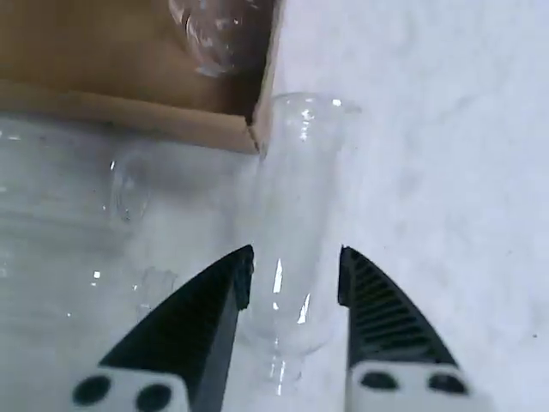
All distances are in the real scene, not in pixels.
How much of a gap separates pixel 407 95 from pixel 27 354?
21.5 cm

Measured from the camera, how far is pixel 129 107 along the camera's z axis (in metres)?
0.14

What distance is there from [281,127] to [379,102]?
0.05m

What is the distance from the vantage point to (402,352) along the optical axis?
8.5cm

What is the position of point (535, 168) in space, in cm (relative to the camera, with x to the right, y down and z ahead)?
(12.0, -1.4, 17.6)

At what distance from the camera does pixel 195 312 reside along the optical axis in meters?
0.10

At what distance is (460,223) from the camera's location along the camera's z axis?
6.97 inches

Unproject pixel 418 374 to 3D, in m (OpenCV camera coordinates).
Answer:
(0.029, 0.034, 0.077)

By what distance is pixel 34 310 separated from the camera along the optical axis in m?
0.18

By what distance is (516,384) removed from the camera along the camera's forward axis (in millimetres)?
176

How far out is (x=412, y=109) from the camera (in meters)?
0.18

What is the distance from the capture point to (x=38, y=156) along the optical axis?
189mm

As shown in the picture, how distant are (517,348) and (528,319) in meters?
0.01

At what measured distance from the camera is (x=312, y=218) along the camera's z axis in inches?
7.09

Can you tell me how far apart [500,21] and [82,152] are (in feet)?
0.67

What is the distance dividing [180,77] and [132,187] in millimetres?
57

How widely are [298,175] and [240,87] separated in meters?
0.05

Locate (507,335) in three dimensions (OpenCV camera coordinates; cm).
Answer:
(10.7, 6.1, 17.6)
